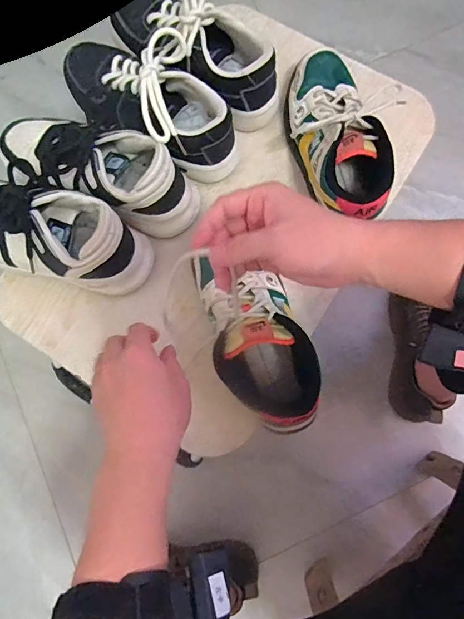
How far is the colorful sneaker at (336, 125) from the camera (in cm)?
52.1
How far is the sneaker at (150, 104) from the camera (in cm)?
52.9
